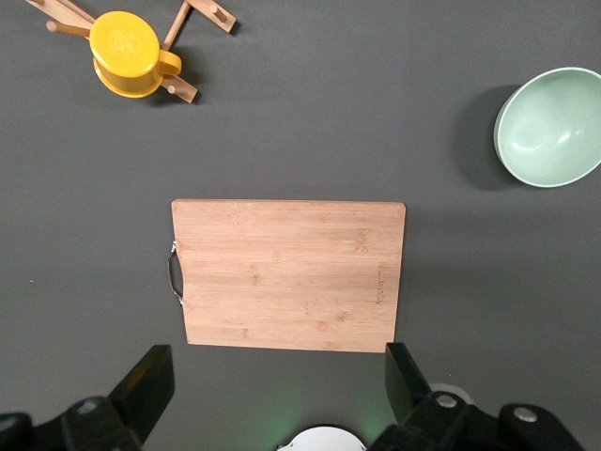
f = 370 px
Depth reading at the point at <476, 430>? (in centimetres)
10.0 centimeters
Depth reading at the point at <19, 135>? (in centimetres)
51.6 centimeters
Depth reading at the point at <93, 203>? (in centimetres)
53.8 centimeters
Depth reading at the point at <499, 186>? (in centimetres)
49.0 centimeters
Depth reading at the point at <304, 273>? (in centimetres)
53.8 centimeters
